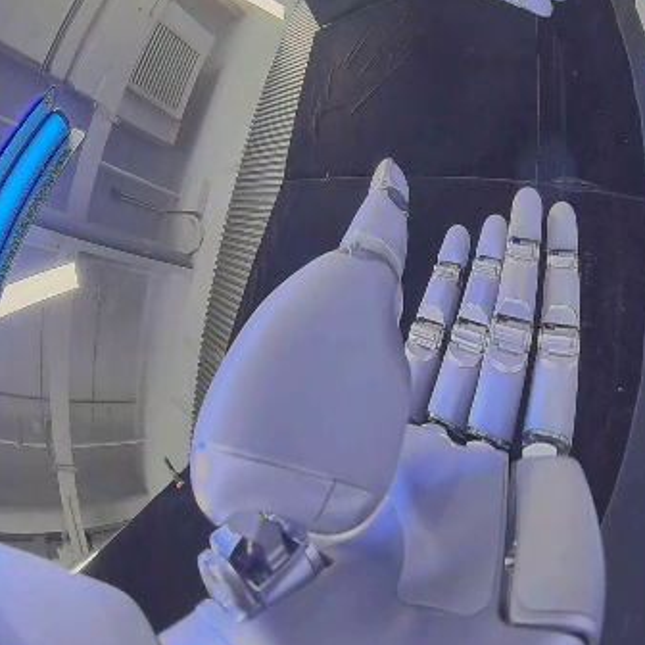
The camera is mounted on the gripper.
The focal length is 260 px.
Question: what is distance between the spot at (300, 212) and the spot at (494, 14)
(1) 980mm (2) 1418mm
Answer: (1) 980mm

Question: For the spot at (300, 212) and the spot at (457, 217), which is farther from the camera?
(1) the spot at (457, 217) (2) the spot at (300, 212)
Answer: (2) the spot at (300, 212)

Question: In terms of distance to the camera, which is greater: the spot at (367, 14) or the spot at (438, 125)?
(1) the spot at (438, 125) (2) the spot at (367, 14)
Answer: (2) the spot at (367, 14)

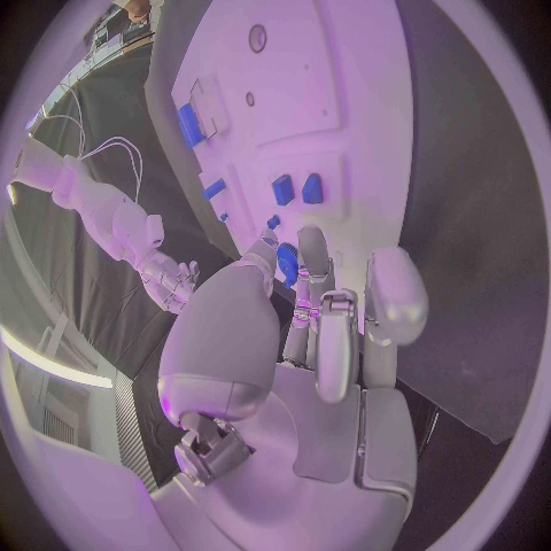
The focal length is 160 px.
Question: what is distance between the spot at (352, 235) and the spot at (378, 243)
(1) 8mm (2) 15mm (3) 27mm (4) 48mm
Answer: (3) 27mm

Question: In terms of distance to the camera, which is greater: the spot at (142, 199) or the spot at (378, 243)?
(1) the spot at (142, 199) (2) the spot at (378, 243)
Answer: (1) the spot at (142, 199)

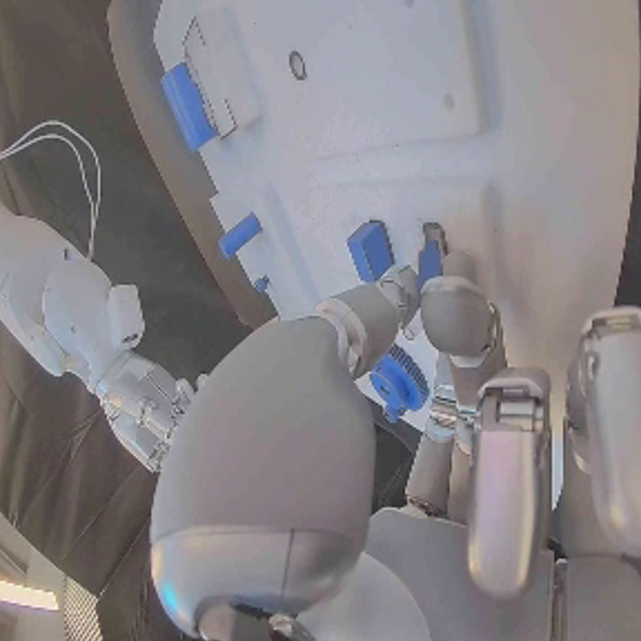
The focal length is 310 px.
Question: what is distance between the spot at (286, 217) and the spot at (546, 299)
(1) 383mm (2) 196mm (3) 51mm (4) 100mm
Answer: (2) 196mm

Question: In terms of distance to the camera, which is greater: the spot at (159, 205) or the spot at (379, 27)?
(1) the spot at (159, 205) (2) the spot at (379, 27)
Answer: (1) the spot at (159, 205)

